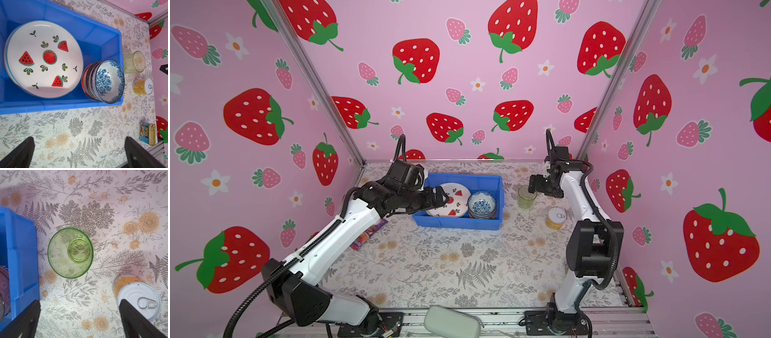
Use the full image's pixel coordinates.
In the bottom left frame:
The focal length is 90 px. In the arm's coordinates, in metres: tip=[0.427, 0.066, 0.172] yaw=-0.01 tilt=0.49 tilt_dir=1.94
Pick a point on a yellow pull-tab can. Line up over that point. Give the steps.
Yellow pull-tab can: pixel (137, 297)
Spot straight below the gripper: (90, 271)
Offset right in the picture ≈ 0.091 m
Offset up in the picture ≈ -0.031 m
Picture right, in the arm's axes = (cos(yaw), sin(yaw)) = (cos(-0.01), sin(-0.01)) = (1.000, -0.010)
Picture up, in the arm's axes = (-sin(yaw), cos(yaw)) = (0.010, 1.000)
Move = offset right × picture right + offset up × picture up = 0.091 × (1.000, -0.010) + (-0.031) × (0.010, 1.000) = (0.091, -0.032) m
Target = tip + move = (0.427, 0.066) + (0.091, -0.032) = (0.518, 0.034) m
Length of the move = √(0.091² + (-0.032)²) = 0.096 m
Already lined up (within 0.02 m)? 0.096 ≥ 0.02, so no
